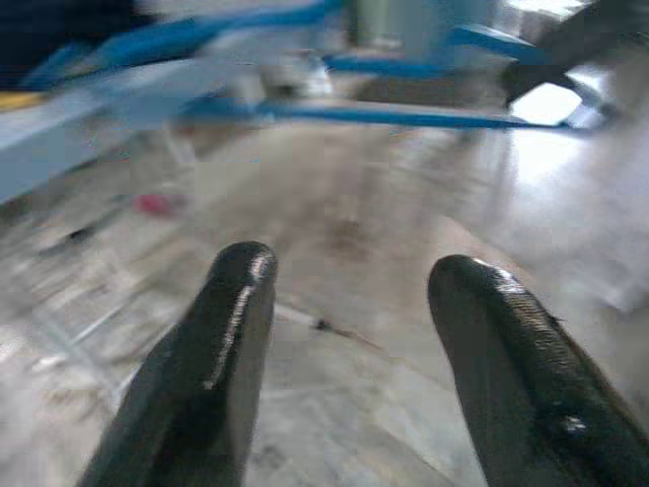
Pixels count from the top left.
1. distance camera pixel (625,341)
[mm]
872 mm or so.
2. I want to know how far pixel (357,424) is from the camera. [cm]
83.9 cm from the camera.
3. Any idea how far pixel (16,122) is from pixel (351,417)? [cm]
Just about 75.0 cm.
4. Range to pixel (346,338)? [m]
Somewhere near 0.972 m.
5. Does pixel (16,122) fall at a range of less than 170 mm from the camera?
No.
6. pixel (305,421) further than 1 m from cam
No.
